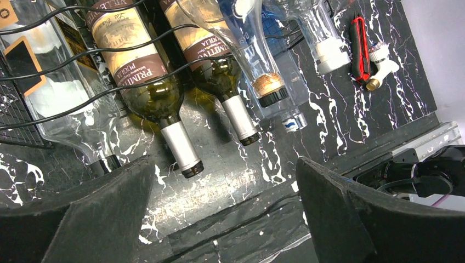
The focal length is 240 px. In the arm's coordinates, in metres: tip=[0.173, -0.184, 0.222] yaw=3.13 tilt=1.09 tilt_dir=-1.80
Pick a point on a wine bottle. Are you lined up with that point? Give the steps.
Wine bottle: pixel (122, 29)
Where the gripper would land if lowered vertically: (179, 167)
Offset right in the picture ≈ -0.074 m
Offset up in the picture ≈ 0.148 m
Picture right, in the arm's axes = (cos(yaw), sin(yaw)) = (cos(3.13), sin(3.13)) = (-1.000, 0.012)
Picture up, in the arm's axes = (-sin(yaw), cos(yaw)) = (-0.012, -1.000)
Move = offset right × picture right + offset up × picture up = -0.074 × (-1.000, 0.012) + 0.148 × (-0.012, -1.000) = (0.072, -0.149) m
New position = tip + move = (0.173, -0.184) + (0.072, -0.149) = (0.245, -0.333) m
Length of the move = √(0.072² + (-0.149)²) = 0.165 m
Lined up (within 0.02 m)? 0.165 ≥ 0.02, so no
